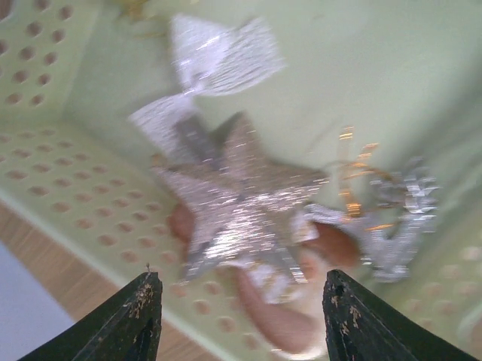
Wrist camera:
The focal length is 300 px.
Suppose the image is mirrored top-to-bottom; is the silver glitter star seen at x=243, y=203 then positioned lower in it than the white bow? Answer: No.
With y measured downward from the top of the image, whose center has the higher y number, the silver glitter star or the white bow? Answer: The silver glitter star.
